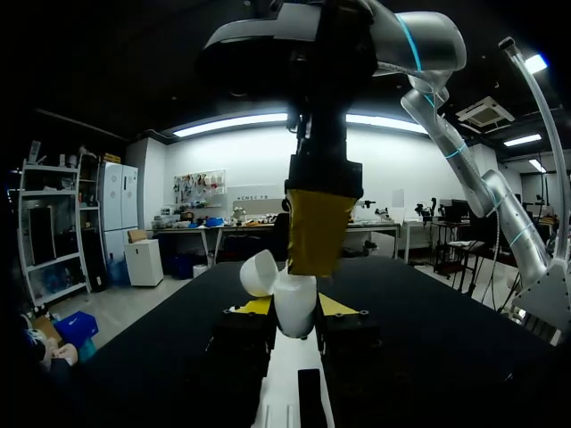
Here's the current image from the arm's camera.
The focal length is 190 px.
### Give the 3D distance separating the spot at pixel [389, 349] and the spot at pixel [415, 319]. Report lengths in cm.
10.0 cm or so.

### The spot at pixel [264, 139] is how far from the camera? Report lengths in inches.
The spot at pixel [264, 139] sits about 122.5 in away.

